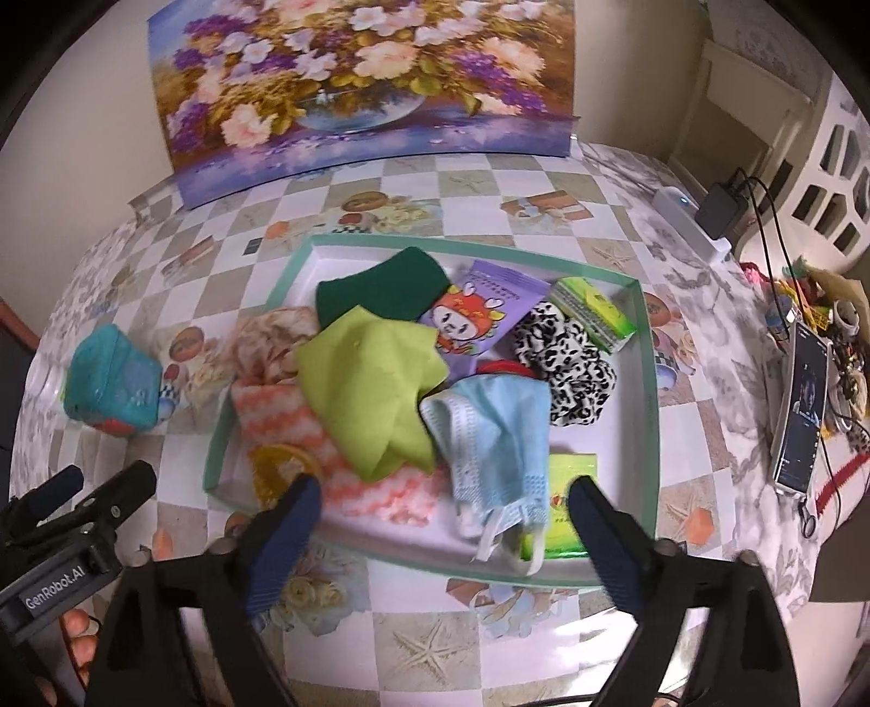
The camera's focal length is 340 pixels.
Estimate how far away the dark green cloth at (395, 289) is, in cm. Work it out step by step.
Physical size ≈ 9.7 cm
Endpoints: (319, 320), (444, 271)
Size in the image = √((444 - 319)² + (320 - 271)²) = 134 px
Depth = focal length × physical size / size in the image = 340 × 9.7 / 134 = 24.6 cm
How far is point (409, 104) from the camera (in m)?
0.307
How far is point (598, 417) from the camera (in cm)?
20.9
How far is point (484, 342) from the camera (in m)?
0.200
